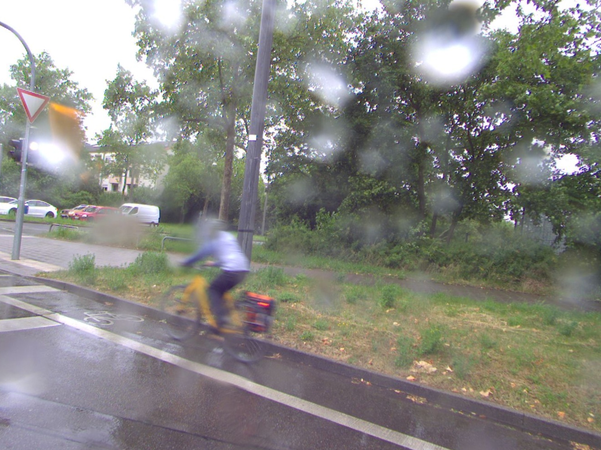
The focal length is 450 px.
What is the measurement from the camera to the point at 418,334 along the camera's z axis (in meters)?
6.57

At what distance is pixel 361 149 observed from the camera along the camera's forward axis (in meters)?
20.0

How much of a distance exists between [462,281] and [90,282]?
1061cm

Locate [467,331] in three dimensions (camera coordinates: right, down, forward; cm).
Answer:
(240, 149, 674)

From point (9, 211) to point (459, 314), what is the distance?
31603 millimetres

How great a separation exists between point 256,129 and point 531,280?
9.18 metres

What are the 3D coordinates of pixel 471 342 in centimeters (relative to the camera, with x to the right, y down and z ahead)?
(233, 156, 636)

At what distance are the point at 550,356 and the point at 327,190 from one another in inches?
939

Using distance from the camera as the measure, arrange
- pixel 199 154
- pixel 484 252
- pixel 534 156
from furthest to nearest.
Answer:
pixel 199 154, pixel 534 156, pixel 484 252

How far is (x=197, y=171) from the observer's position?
57.6m

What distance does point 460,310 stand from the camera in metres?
8.13

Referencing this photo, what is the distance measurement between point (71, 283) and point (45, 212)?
28189 mm

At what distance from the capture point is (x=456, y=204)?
22.5m

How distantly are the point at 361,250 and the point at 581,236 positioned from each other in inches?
268

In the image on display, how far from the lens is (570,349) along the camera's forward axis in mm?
6433

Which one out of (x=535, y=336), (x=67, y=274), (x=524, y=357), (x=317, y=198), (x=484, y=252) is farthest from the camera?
(x=317, y=198)

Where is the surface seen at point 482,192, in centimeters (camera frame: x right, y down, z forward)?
(678, -115, 1755)

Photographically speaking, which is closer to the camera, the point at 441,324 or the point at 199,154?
the point at 441,324

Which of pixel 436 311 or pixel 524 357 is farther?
pixel 436 311

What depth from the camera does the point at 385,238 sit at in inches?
772

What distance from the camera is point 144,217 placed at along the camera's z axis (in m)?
46.1

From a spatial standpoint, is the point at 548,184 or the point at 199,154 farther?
the point at 199,154

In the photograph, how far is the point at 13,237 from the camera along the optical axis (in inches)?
636
